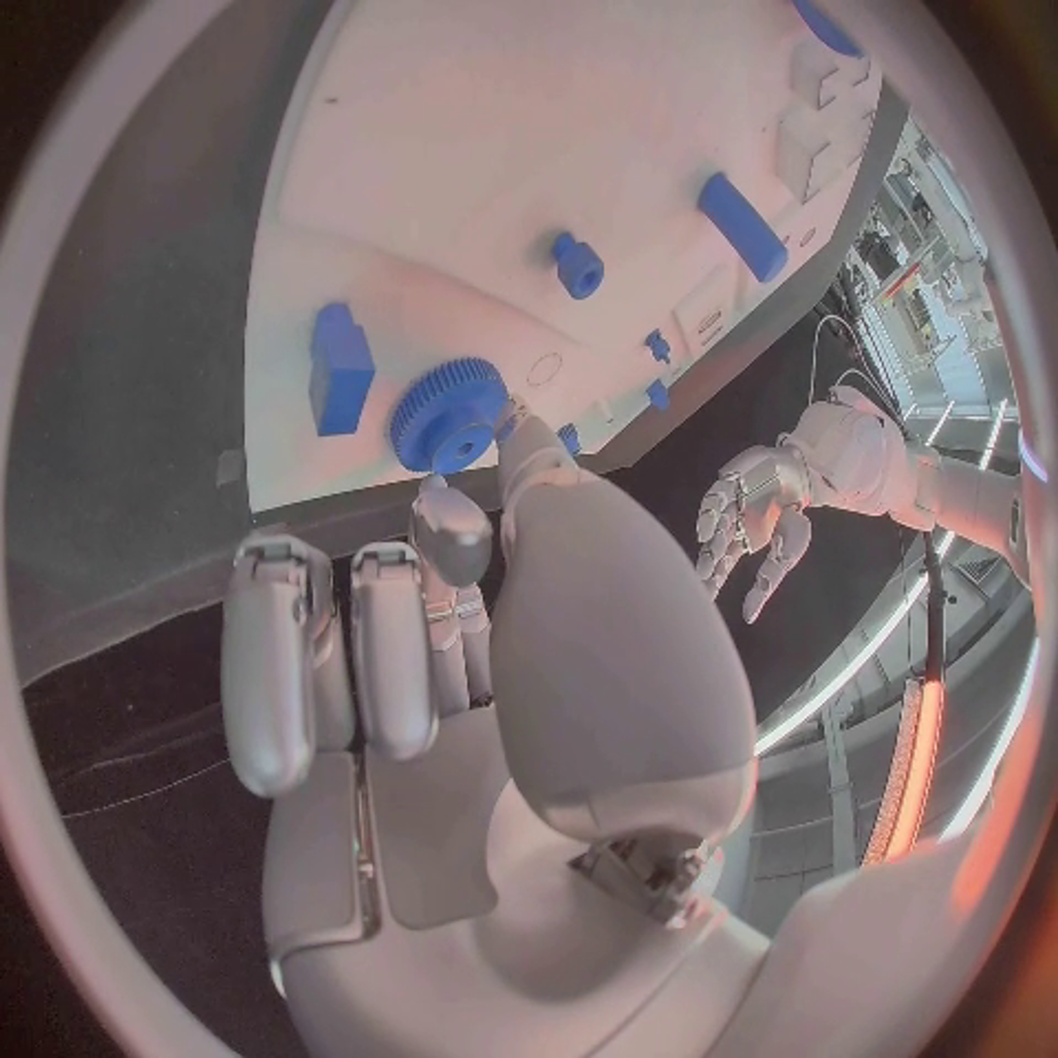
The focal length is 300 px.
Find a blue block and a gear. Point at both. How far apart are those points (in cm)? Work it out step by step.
Blue block: at (342, 366), depth ≈ 6.2 cm
Gear: at (450, 417), depth ≈ 13.6 cm
Offset across the image ≈ 1.5 cm
Depth offset = 13.6 - 6.2 = 7.4 cm
Total distance = √(offset across the image² + depth offset²) = √(1.5² + 7.4²) = 7.6 cm
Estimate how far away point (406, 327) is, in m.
0.101
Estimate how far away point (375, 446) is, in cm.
15.1
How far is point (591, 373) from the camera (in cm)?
21.4
